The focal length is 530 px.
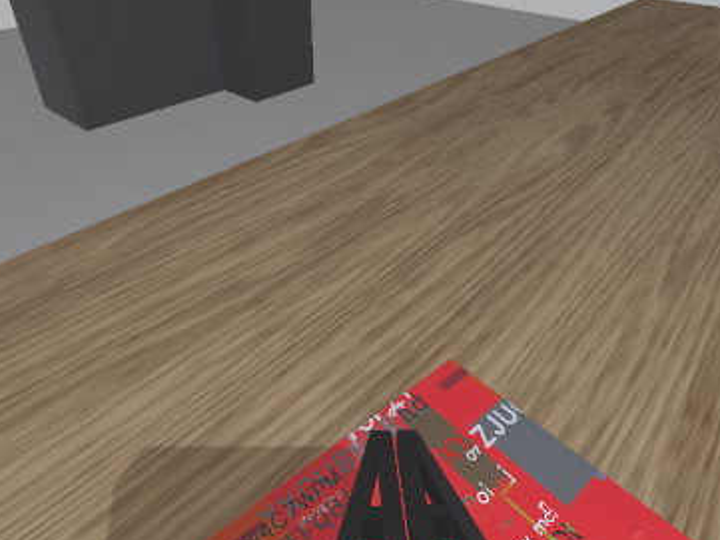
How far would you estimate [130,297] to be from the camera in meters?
0.385

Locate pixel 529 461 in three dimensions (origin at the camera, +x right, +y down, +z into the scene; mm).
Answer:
(80, 90, 258)

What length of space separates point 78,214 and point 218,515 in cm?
181.1

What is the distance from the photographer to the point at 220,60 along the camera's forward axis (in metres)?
2.692

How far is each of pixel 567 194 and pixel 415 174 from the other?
0.148m

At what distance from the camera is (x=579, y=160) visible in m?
0.566

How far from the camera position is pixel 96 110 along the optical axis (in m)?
2.340

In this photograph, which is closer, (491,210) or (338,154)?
(491,210)

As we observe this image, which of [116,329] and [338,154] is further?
[338,154]

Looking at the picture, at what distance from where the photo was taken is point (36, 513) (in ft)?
0.867

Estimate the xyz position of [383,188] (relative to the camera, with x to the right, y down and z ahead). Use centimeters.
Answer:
(2.4, -8.0, 51.4)

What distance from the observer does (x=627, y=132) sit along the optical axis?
0.626 metres

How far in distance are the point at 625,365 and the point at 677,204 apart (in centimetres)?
23.8

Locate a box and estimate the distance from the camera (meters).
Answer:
(503, 483), 0.249 meters

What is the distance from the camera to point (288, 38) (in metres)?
2.627

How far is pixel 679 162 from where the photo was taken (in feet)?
1.852

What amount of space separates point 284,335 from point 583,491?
7.67 inches
